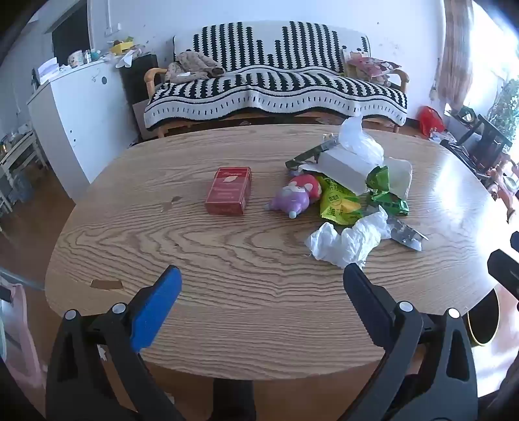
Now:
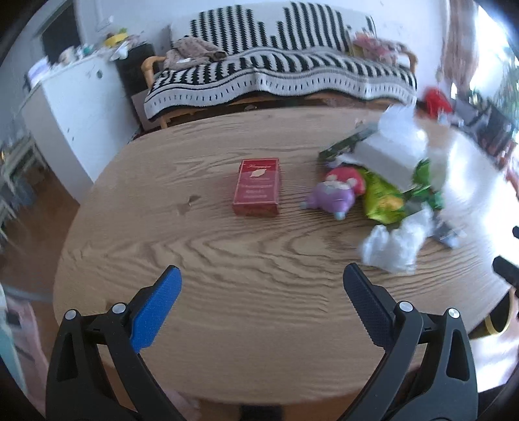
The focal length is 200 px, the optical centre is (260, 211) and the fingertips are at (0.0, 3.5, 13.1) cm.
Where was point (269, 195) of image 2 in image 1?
[235, 197]
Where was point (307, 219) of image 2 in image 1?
[269, 219]
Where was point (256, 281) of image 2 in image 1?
[218, 267]
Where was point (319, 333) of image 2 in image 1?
[270, 316]
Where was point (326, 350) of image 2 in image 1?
[274, 331]
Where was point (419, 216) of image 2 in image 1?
[373, 217]
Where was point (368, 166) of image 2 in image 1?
[326, 173]
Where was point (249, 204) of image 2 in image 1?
[218, 203]
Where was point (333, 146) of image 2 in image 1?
[298, 156]
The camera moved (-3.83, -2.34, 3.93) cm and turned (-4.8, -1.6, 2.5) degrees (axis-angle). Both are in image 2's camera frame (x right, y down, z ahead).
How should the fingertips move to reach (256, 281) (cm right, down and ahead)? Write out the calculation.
In image 1: (218, 267)
Lens distortion: small
Corrected for the turn = (218, 267) rotated by (4.8, 1.6, -2.5) degrees = (227, 251)
Parallax in y = 251 - 281 = -30 px
Pixels from centre = 251 - 211 = 40 px
Depth = (focal length · move down - pixels from centre · move ahead) / parallax = (200 · (-2.34) - 40 · 3.93) / (-30) = (-468 - 157.2) / (-30) = -625.2 / (-30) = 20.8 cm
Right of the camera ≈ -0.4 cm
Down from the camera ≈ 7.6 cm
Offset = (right, down, depth) - fingertips = (-0.4, 7.6, 20.8) - (0.0, 3.5, 13.1) = (-0.4, 4.1, 7.7) cm
Between the fingers? no
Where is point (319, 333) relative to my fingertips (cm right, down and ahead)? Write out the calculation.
In image 1: (270, 316)
Lens distortion: too large to triangulate
Depth by eye ≈ 16.0 cm
Right of the camera ≈ 5.7 cm
Down from the camera ≈ 11.7 cm
Offset = (right, down, depth) - fingertips = (5.7, 11.7, 16.0) - (0.0, 3.5, 13.1) = (5.7, 8.2, 2.9) cm
Between the fingers? no
